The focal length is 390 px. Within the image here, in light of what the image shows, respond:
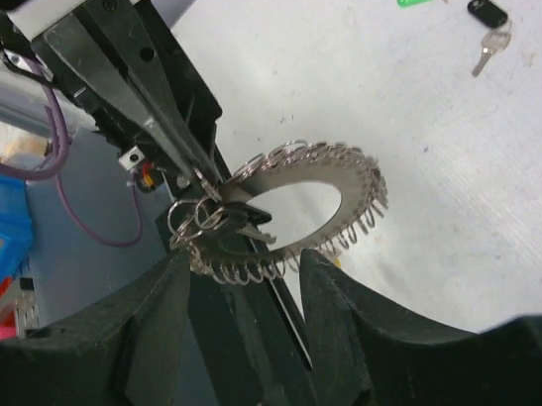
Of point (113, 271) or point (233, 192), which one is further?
point (113, 271)

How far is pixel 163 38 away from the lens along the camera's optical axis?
23.9 cm

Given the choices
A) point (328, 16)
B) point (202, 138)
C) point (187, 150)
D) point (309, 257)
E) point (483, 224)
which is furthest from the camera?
point (328, 16)

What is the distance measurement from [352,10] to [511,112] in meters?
0.254

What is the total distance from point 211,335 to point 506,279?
0.353 m

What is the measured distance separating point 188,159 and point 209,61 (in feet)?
1.721

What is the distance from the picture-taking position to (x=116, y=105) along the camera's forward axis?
0.205 m

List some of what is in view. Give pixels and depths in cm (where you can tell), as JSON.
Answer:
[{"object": "dark key", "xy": [246, 224], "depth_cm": 22.2}, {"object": "ring", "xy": [333, 183]}]

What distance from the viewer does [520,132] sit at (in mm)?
387

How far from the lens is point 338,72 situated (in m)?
0.519

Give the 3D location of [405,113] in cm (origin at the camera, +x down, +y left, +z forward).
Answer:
(-10.3, -15.4, 45.5)

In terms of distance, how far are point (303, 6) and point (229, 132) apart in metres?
0.216

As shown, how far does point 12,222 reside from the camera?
31.82 inches

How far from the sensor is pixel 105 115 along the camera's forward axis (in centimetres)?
24.4

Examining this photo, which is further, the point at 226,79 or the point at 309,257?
the point at 226,79

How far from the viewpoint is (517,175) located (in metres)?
0.379

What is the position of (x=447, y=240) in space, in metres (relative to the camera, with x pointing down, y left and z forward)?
(0.037, -0.176, 0.398)

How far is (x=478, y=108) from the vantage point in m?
0.414
